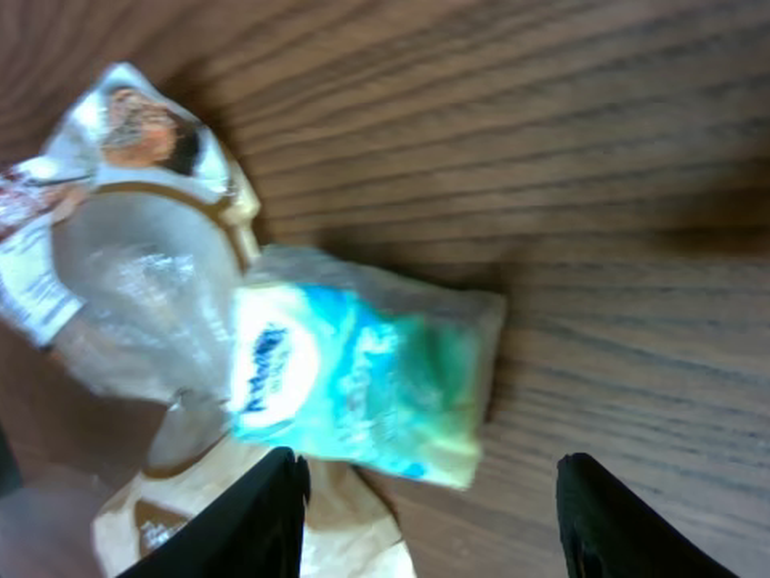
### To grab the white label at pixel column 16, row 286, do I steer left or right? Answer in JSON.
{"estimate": "left"}

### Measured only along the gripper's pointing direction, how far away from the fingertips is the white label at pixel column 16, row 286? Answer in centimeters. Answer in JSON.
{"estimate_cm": 10.0}

